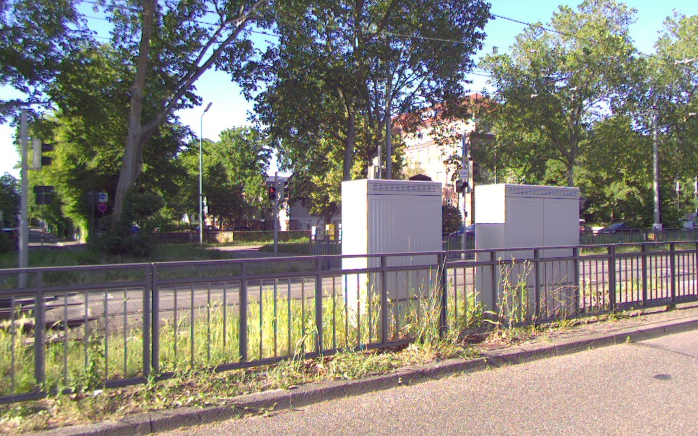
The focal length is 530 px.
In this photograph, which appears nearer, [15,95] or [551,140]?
[15,95]

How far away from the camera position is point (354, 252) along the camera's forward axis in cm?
544

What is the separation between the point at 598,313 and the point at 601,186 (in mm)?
60029

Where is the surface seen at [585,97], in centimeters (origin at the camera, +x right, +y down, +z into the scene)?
(1765, -860, 3929)

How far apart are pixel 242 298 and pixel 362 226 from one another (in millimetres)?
4383

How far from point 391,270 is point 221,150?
224 feet

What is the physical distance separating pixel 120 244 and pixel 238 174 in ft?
180

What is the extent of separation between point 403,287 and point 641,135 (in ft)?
147

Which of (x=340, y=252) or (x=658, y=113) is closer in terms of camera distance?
(x=340, y=252)

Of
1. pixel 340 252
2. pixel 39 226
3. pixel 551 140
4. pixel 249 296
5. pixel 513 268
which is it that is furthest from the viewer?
pixel 551 140

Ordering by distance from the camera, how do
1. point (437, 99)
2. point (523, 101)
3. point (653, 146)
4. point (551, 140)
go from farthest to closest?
point (653, 146) → point (551, 140) → point (523, 101) → point (437, 99)

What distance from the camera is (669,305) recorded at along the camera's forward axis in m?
7.51

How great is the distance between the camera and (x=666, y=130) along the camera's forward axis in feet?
144

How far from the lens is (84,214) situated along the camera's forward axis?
4934cm

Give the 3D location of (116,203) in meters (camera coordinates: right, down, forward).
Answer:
(-8.55, -0.50, 19.70)

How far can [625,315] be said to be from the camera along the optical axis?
22.3ft

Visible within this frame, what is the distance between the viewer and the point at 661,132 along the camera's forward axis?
4175 centimetres

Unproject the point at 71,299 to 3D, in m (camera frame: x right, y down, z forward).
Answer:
(-4.77, 1.34, 9.22)

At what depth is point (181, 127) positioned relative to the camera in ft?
131

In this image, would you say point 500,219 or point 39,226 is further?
point 39,226

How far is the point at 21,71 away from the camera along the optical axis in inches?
855

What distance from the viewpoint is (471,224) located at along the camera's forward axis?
6.75 meters

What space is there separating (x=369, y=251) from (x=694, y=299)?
19.1ft
